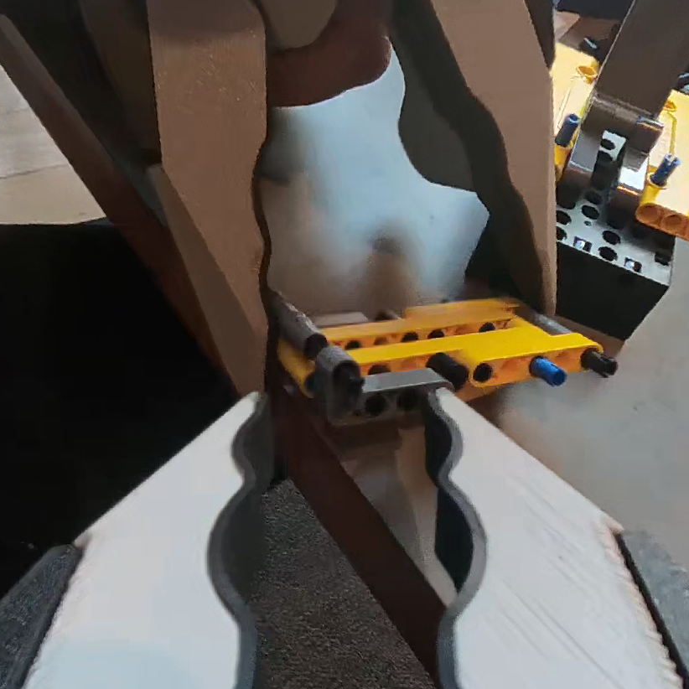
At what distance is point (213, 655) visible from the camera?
0.072 m

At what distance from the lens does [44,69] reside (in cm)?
24.9

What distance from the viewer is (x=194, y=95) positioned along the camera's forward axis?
15.9cm

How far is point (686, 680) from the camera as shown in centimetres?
6.8

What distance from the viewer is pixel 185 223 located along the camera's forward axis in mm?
161

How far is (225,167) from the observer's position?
161 millimetres

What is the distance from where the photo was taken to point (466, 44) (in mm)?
178

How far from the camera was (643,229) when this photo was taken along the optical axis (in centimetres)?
21.9
